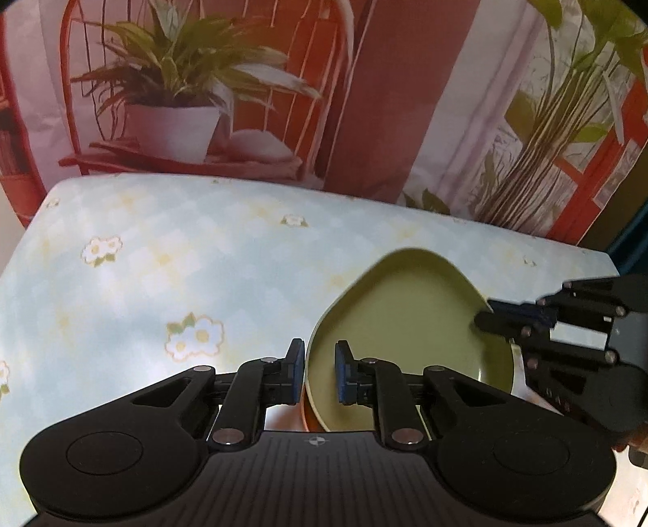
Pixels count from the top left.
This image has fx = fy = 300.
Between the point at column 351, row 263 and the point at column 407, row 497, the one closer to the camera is the point at column 407, row 497.
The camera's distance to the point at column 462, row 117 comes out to 0.330 m.
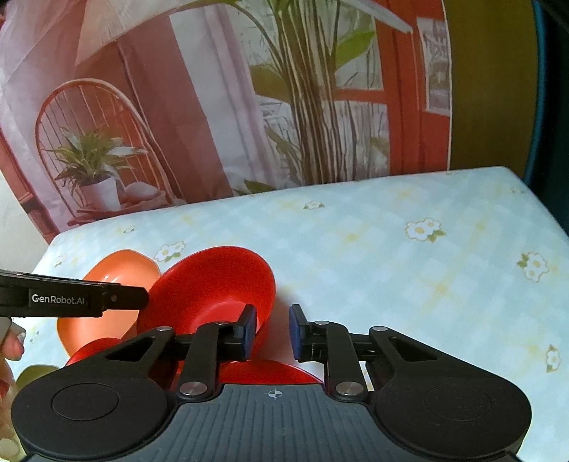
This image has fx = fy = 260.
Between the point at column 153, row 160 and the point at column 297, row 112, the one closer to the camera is the point at column 297, row 112.
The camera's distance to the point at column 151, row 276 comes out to 0.280 m.
